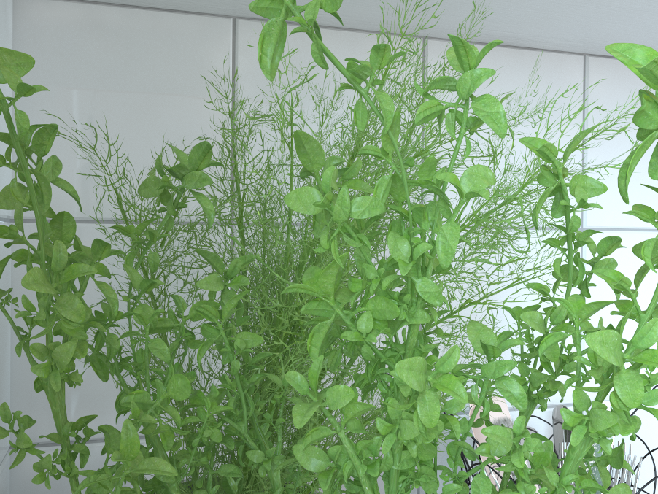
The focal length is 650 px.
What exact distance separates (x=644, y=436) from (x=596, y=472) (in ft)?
0.50

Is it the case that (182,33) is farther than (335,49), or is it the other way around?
(335,49)

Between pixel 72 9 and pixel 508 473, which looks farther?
pixel 72 9

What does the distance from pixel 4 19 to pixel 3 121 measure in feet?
0.25

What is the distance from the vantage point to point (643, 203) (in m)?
0.71

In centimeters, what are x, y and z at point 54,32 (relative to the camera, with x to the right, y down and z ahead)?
(-23, -18, 53)

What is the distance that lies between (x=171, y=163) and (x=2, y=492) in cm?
29

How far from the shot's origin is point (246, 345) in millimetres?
206

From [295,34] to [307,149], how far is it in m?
0.42

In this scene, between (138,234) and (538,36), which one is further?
(538,36)

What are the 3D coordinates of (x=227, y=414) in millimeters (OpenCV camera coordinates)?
(-34, 56, 216)

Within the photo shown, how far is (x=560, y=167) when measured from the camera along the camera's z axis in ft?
0.62

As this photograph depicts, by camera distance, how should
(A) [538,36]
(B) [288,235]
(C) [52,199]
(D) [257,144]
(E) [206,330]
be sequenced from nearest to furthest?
(E) [206,330] → (B) [288,235] → (C) [52,199] → (D) [257,144] → (A) [538,36]

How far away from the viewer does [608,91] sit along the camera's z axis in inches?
27.5

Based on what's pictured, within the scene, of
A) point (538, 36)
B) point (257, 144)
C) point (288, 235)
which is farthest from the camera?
point (538, 36)

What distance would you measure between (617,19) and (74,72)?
48 centimetres

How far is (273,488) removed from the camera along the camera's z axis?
207 millimetres

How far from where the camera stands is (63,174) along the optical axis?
0.53m

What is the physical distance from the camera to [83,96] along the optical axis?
538mm

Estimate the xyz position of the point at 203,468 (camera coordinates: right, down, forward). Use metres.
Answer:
(-0.08, 0.15, 0.44)

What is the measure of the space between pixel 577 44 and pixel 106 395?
562 millimetres

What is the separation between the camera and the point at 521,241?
67cm

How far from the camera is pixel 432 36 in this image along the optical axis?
0.63 metres
